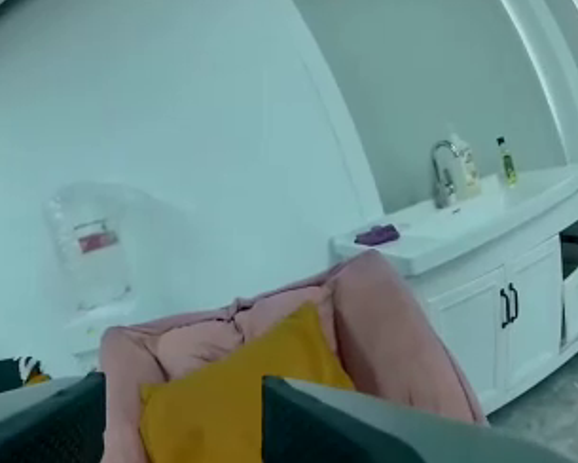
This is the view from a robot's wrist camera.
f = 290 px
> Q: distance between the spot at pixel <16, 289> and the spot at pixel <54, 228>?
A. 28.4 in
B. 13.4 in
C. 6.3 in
A
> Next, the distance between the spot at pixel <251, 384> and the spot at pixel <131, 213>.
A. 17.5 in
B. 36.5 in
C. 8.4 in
B
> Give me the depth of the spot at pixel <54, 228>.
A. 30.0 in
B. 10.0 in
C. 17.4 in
A
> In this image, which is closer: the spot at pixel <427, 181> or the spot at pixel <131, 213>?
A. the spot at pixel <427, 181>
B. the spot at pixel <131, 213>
B
